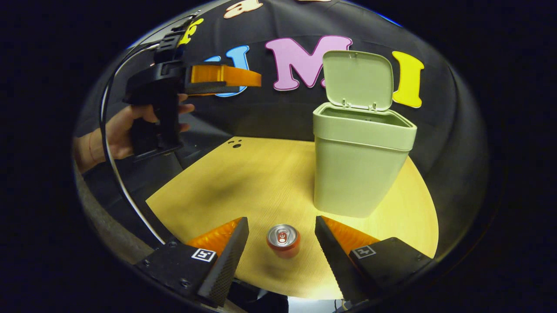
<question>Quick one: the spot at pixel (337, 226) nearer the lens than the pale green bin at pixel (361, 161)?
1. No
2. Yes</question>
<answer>2. Yes</answer>
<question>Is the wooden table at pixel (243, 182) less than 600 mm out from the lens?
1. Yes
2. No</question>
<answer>1. Yes</answer>
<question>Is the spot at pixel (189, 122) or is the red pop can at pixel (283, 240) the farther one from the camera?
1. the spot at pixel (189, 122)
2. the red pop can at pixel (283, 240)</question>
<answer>1. the spot at pixel (189, 122)</answer>
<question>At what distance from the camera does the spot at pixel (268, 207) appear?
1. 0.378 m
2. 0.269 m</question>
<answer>1. 0.378 m</answer>
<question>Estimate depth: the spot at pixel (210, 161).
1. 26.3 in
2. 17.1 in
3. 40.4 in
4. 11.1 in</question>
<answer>1. 26.3 in</answer>
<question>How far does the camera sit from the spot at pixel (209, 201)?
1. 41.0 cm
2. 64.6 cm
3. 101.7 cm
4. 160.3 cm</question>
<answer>1. 41.0 cm</answer>
